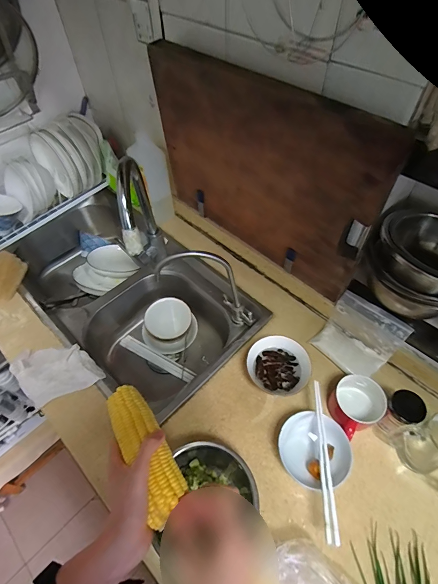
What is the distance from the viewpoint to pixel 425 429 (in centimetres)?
51.2

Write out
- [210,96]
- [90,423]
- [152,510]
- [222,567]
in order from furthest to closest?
[90,423] > [210,96] > [152,510] > [222,567]

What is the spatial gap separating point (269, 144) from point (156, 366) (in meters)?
0.60

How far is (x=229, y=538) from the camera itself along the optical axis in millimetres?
323

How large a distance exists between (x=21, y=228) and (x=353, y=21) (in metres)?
0.86

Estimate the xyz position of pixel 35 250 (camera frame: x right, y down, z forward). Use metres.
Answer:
(-0.581, -0.131, 1.023)

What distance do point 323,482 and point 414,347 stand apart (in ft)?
1.08

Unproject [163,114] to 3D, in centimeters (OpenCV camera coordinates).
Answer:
(-11.6, -37.0, 67.6)

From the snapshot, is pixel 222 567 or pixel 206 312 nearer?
pixel 222 567

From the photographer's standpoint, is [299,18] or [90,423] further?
[90,423]

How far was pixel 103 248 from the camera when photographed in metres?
1.03

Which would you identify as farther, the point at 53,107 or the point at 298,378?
the point at 53,107

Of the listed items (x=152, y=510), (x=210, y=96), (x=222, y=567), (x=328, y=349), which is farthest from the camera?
(x=328, y=349)

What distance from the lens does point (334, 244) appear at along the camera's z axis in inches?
21.82

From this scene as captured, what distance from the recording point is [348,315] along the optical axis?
70.9cm

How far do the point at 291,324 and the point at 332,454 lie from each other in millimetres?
284

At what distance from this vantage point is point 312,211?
1.810 feet

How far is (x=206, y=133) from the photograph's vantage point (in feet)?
2.06

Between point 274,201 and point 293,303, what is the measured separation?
29.7 cm

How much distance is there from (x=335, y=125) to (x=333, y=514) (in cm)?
55.6

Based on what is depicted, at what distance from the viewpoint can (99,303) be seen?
826 mm

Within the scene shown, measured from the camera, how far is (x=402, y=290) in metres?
0.61

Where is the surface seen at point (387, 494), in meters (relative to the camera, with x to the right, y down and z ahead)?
(0.294, 0.352, 0.561)
